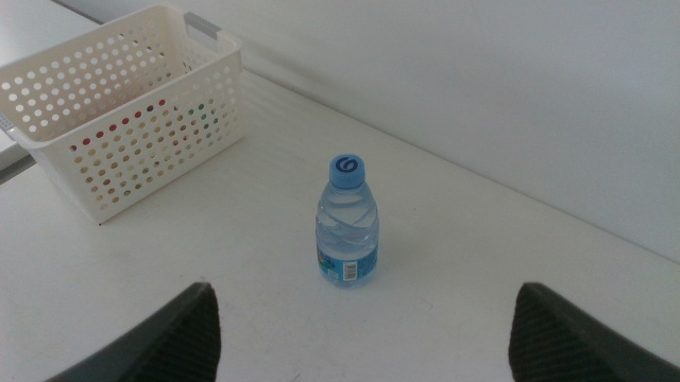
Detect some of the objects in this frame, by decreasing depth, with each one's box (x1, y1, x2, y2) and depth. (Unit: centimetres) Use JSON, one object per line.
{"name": "white plastic basket", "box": [0, 5, 243, 223], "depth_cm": 50.0}
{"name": "clear plastic water bottle", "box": [316, 154, 379, 288], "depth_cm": 43.9}

